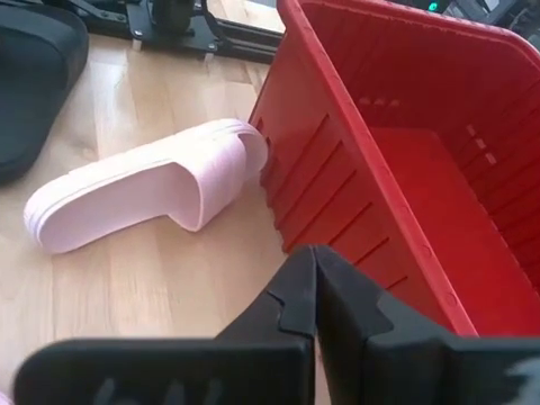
Question: Depth estimate for pixel (532,142), please.
Answer: 54.4 centimetres.

Question: Work out how far pixel (320,30) is from pixel (41,198).
Answer: 33.7 centimetres.

Question: Kindly provide the distance between pixel (513,216) and pixel (443,231).
Answer: 12.9 centimetres.

Question: What's the range from the camera to pixel (41,198)?
Answer: 29.4 centimetres.

Question: How far away from the viewer does pixel (384,304) sit?
Answer: 6.8 centimetres.

Question: From this vantage point, how far off is pixel (513,216)?
Answer: 57.9 centimetres.

